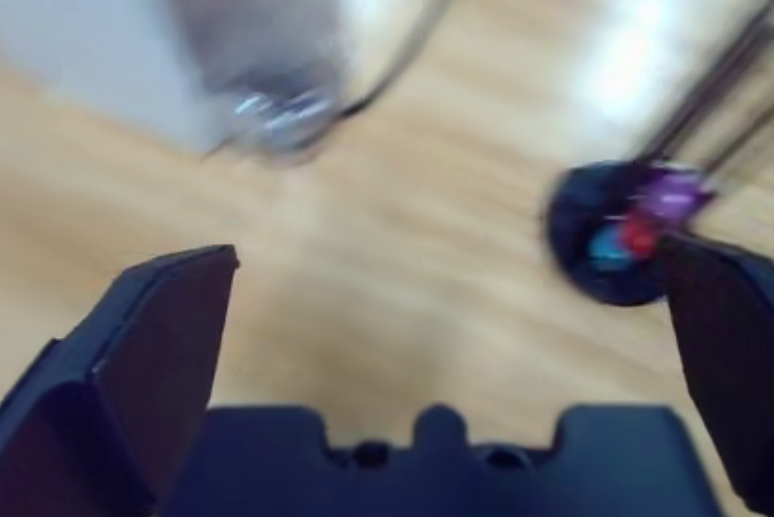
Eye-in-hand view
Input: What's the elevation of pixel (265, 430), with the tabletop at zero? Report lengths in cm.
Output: Its height is 28.5 centimetres.
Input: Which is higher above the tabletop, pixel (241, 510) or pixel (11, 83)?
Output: It's pixel (241, 510).
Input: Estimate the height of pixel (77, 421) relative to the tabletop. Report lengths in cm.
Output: It's 26.9 centimetres up.
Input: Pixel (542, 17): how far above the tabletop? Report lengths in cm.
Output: Its height is 0.0 centimetres.
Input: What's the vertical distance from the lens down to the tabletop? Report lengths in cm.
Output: It's 34.7 centimetres up.
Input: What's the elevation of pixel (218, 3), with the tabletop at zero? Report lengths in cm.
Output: It's 14.0 centimetres up.
